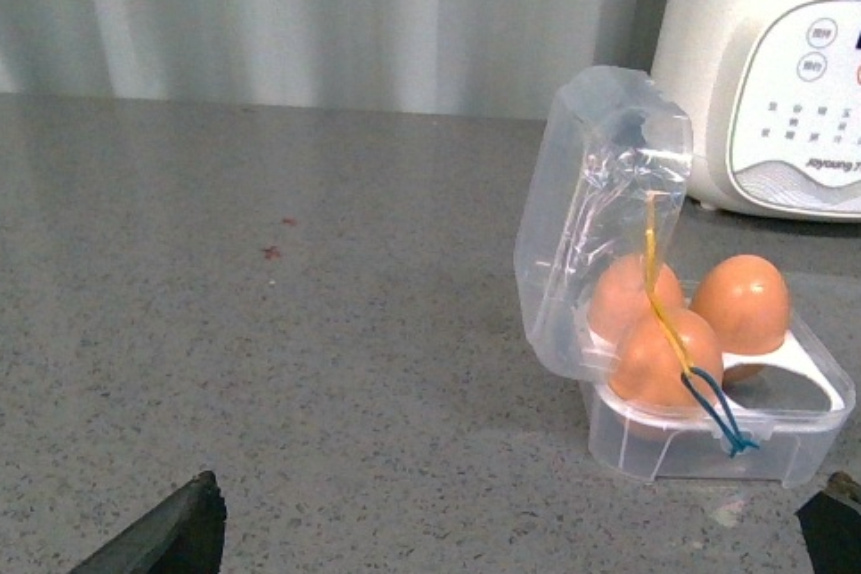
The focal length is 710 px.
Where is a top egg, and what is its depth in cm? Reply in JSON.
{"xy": [742, 298], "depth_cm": 29.6}
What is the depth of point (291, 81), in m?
0.73
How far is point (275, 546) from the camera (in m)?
0.24
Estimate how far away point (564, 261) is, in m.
0.25
